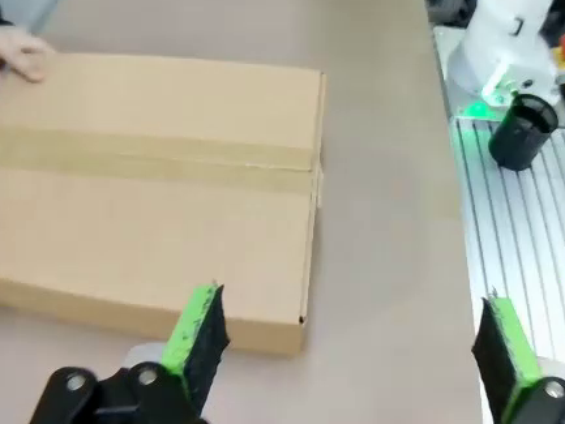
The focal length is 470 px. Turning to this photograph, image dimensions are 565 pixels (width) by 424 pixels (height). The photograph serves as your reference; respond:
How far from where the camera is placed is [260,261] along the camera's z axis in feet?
1.137

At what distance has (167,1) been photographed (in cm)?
66.0

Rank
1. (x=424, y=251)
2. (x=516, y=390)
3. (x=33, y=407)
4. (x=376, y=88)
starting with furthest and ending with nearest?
1. (x=376, y=88)
2. (x=424, y=251)
3. (x=33, y=407)
4. (x=516, y=390)

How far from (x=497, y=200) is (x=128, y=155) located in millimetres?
534

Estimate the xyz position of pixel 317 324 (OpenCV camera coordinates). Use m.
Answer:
(0.031, 0.104, 0.430)

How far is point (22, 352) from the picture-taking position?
407 mm

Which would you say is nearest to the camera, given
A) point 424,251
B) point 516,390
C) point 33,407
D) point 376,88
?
point 516,390

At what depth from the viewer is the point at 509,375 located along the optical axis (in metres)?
0.102

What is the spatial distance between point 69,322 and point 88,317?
0.059 m

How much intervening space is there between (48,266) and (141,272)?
79 millimetres

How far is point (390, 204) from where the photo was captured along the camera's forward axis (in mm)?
493

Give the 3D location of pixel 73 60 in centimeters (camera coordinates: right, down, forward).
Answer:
(-22.4, -15.5, 44.9)

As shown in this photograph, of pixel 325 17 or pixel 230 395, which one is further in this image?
pixel 325 17

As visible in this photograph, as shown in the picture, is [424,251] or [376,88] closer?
[424,251]

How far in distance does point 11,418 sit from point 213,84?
380 millimetres

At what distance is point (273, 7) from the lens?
2.136ft

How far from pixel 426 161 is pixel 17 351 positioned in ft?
1.597

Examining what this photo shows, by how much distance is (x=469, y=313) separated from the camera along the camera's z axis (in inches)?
17.05

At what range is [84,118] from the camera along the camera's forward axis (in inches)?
16.22

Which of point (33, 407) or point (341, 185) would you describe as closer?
point (33, 407)

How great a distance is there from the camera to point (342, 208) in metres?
0.491

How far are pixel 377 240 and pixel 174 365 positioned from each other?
1.261 feet

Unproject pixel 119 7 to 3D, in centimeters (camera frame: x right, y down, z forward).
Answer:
(-25.9, -31.1, 65.7)
